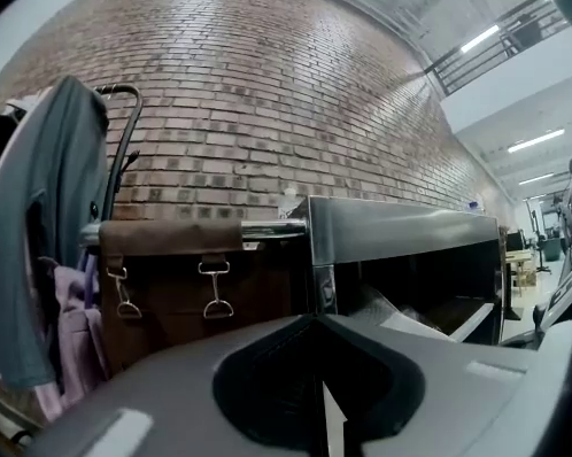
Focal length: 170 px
### Can you tell how far the point at <259, 163> is from the camera in inches? Round it. Say it as you would aloud.
Twenty-seven inches

### Give me the range from the camera to the point at <463, 225>. I need it in inches. Round it. Say it as you would aloud.
Ten inches

### For this image, determine the depth of the dark bag at pixel <194, 285>. I need it in inches. Round it. Say it as you would aloud.
Seven inches

### How far does the dark bag at pixel <194, 285> sit from the point at <393, 191> in inches? Round it. Say it as you would aloud.
Forty-two inches

### depth of the point at <264, 242>
I need it in inches. Round it. Say it as you would aloud.
Eight inches

### The point at <179, 168> or the point at <277, 74>: which one is nearer the camera?
The point at <179, 168>

### Which is nearer in depth, the point at <393, 191> or the point at <422, 250>?
The point at <422, 250>

